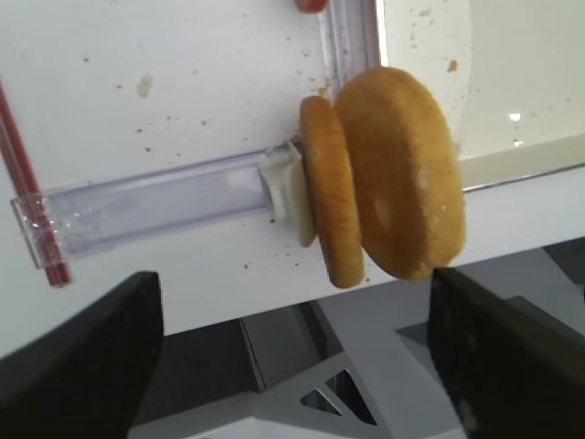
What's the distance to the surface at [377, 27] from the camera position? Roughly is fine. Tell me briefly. The depth is 22 centimetres.
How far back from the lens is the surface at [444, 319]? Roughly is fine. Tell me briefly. 11 centimetres or so.
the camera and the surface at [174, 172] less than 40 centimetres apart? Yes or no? yes
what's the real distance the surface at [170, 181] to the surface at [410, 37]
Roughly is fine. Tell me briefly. Looks like 15 centimetres.
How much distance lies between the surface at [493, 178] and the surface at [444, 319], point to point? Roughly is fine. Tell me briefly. 16 centimetres
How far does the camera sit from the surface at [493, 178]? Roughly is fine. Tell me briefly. Close to 24 centimetres.
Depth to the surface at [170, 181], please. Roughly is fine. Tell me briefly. 24 centimetres or so.
